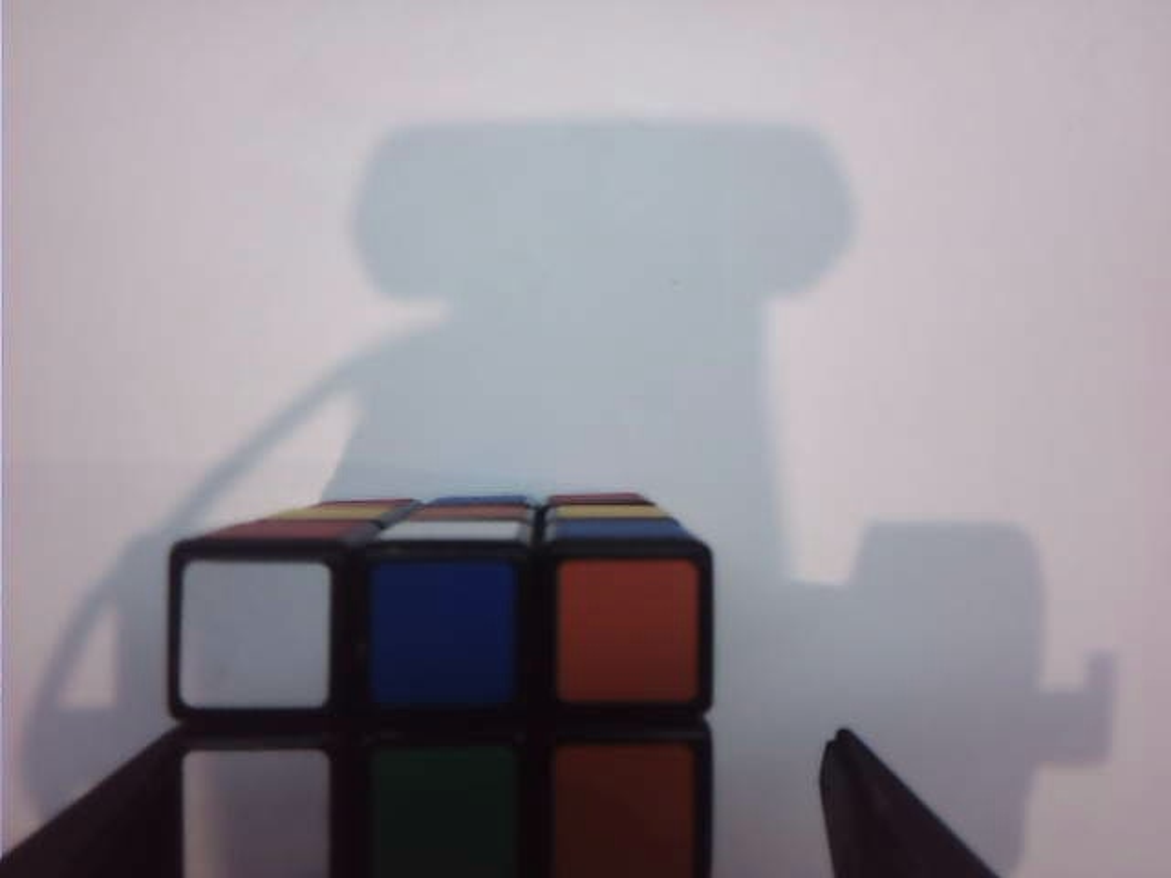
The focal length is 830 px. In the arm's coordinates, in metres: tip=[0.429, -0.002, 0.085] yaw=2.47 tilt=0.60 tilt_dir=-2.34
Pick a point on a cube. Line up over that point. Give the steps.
Cube: at (445, 677)
Where the gripper would land: (518, 760)
Offset right in the picture ≈ -0.007 m
Offset up in the picture ≈ 0.012 m
Picture right, in the arm's axes = (cos(yaw), sin(yaw)) = (cos(2.47), sin(2.47)) = (-0.783, 0.622)
Picture up, in the arm's axes = (-sin(yaw), cos(yaw)) = (-0.622, -0.783)
Move = offset right × picture right + offset up × picture up = -0.007 × (-0.783, 0.622) + 0.012 × (-0.622, -0.783) = (-0.002, -0.014) m
New position = tip + move = (0.429, -0.002) + (-0.002, -0.014) = (0.427, -0.016) m
Length of the move = √((-0.002)² + (-0.014)²) = 0.014 m
Lined up already (within 0.02 m)? 0.014 < 0.02, so yes
